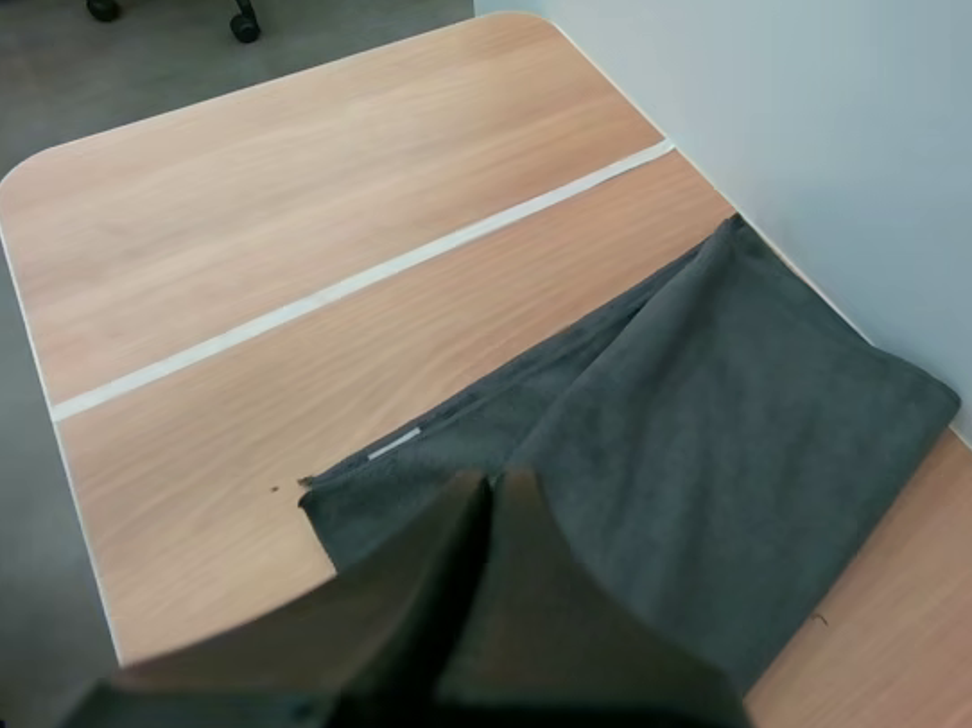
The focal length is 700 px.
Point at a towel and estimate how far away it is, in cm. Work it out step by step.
Position in the image: (714, 433)
Edges: (505, 365), (809, 613)
Size in the image = sqrt((809 - 505)^2 + (613 - 365)^2) = 392 px
Real size: about 21.9 cm
Depth = focal length * real size / size in the image = 700 * 21.9 / 392 = 39.1 cm
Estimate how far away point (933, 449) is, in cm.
42.4
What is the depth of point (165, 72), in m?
1.54
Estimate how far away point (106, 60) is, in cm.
155.5
